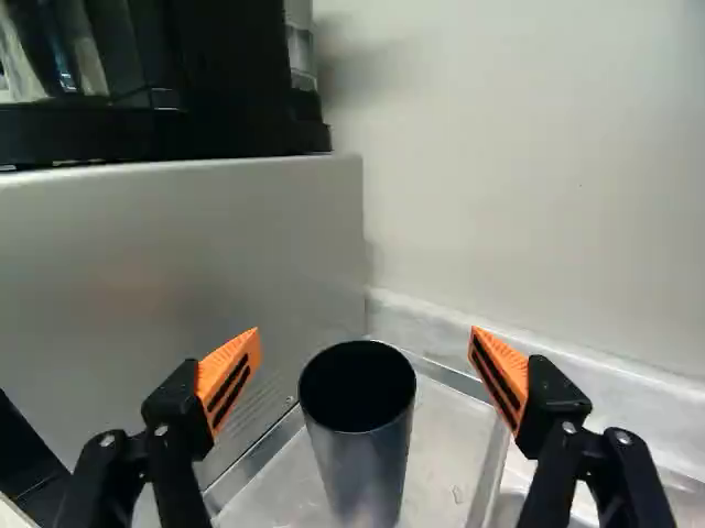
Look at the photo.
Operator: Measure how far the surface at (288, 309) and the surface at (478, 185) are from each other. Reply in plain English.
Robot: My estimate is 28.2 cm.
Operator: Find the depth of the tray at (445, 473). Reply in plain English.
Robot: The camera is 28.9 cm from the tray at (445, 473).
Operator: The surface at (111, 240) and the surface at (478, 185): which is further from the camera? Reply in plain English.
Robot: The surface at (478, 185) is deeper.
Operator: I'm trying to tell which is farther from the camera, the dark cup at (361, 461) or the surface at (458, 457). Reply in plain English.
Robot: The more distant is the surface at (458, 457).
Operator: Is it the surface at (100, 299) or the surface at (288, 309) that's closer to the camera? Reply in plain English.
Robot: The surface at (100, 299), I think.
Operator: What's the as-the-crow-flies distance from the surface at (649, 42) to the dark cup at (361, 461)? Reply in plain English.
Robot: Just about 42.1 cm.
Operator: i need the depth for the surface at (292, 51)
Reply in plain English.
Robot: I'd say 28.9 cm.
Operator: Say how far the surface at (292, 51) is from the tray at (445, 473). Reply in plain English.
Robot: 49.8 cm
